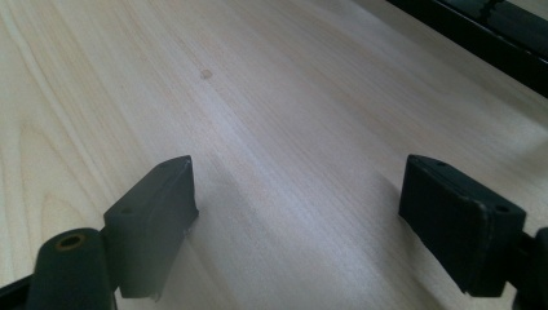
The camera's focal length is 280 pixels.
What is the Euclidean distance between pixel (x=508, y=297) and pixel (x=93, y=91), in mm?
177 mm.
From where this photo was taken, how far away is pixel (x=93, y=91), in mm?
135 mm.
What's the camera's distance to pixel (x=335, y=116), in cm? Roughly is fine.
13 cm.
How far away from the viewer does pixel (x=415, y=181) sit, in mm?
81 mm.
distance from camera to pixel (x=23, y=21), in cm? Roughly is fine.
16 cm.
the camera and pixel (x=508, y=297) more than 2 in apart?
Yes.
